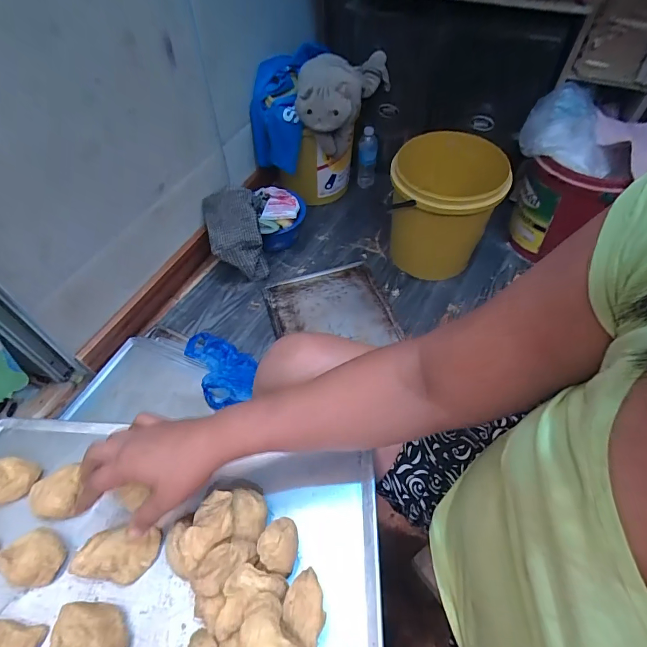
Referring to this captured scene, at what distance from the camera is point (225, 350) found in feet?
3.09

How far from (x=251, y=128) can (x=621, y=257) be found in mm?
1294

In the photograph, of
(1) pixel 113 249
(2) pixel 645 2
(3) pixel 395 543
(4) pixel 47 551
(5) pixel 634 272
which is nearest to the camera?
(5) pixel 634 272

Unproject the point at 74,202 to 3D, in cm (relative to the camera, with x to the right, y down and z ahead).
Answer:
(-65.3, -31.8, 101.3)

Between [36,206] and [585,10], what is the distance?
140.1 cm

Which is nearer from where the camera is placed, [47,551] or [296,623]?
[296,623]

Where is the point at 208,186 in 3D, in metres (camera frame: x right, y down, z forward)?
(-0.344, -0.410, 1.159)

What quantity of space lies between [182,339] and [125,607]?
2.419 ft

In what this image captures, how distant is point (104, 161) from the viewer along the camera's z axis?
961 mm

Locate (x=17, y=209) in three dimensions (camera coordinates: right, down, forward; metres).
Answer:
(-0.758, -0.283, 0.958)

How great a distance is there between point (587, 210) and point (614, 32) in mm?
395

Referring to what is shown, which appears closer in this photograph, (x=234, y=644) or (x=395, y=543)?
(x=234, y=644)

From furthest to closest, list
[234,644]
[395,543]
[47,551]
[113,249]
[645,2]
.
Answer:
[113,249] > [645,2] > [395,543] > [47,551] > [234,644]

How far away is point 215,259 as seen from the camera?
3.657 feet

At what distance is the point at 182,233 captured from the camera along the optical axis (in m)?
1.22

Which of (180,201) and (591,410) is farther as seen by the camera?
(180,201)

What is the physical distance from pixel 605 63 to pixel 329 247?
2.614ft

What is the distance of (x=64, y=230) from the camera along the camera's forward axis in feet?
3.42

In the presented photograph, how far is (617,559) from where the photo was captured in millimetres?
195

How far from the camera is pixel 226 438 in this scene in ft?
1.14

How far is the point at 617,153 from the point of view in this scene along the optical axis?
34.58 inches

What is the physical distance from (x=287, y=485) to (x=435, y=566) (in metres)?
0.17

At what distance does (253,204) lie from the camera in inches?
44.41
